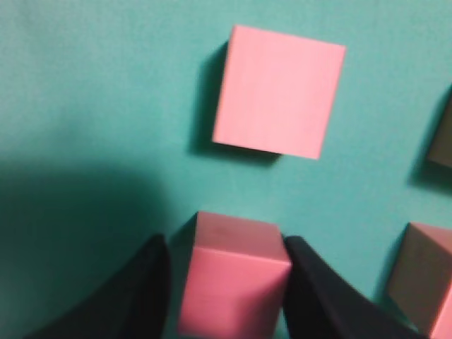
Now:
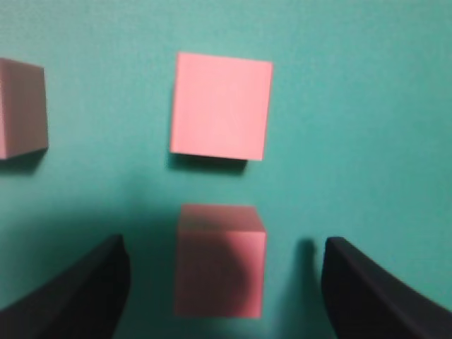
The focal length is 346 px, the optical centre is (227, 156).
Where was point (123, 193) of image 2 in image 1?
[352, 202]
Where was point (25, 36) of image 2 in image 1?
[305, 25]
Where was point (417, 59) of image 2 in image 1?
out of view
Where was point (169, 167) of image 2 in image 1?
[407, 184]
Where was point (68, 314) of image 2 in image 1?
on the gripper
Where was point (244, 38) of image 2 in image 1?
out of view
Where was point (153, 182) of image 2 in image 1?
[386, 196]
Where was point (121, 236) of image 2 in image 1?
on the gripper
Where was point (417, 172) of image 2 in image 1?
out of view
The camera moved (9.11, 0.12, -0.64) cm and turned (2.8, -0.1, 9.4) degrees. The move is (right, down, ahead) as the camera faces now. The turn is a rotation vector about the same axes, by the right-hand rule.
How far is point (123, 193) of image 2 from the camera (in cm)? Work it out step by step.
Match in image 1: (352, 202)
Lens distortion: small
Without the rotation = (352, 202) rotated by (-2.8, 0.1, -9.4) degrees = (361, 198)
Shift in x = 361 − 123 = 238 px
Pixels from centre = 361 − 227 = 134 px
Depth = (focal length × move right − pixels from centre × move ahead) / shift = (346 × 9.11 − 134 × (-0.64)) / 238 = (3152.06 − (-85.76)) / 238 = 3237.82 / 238 = 13.6 cm
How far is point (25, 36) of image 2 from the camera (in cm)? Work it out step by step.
Match in image 1: (305, 25)
Lens distortion: small
Without the rotation = (305, 25) rotated by (-2.8, 0.1, -9.4) degrees = (284, 33)
Shift in x = 284 − 25 = 259 px
Pixels from centre = 284 − 227 = 57 px
Depth = (focal length × move right − pixels from centre × move ahead) / shift = (346 × 9.11 − 57 × (-0.64)) / 259 = (3152.06 − (-36.48)) / 259 = 3188.54 / 259 = 12.3 cm
